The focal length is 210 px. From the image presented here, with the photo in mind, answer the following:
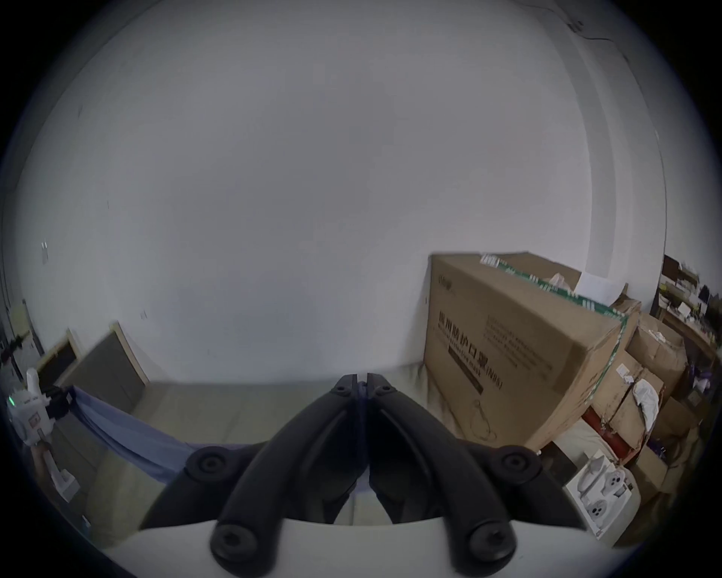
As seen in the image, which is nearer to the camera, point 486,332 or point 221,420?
point 486,332

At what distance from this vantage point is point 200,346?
0.71 m

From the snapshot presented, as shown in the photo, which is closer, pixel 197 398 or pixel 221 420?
pixel 221 420

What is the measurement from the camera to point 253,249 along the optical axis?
63.4 centimetres

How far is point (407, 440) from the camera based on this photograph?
59 mm

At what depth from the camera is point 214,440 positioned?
1.662 feet

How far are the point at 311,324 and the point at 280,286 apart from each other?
18.1 cm

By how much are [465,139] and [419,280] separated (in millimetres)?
568

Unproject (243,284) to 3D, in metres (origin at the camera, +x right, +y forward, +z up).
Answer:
(-0.406, 0.669, 0.016)

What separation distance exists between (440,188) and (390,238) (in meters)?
0.25

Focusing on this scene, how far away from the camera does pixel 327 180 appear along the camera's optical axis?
1.961 feet

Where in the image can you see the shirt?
[129,434]

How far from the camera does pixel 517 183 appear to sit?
0.67 m

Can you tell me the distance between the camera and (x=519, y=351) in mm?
352

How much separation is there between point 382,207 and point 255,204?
1.337 ft

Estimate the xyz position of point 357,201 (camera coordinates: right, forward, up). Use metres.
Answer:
(-0.010, 0.637, 0.277)

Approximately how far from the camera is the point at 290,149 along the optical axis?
21.32 inches

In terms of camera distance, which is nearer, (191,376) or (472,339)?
(472,339)
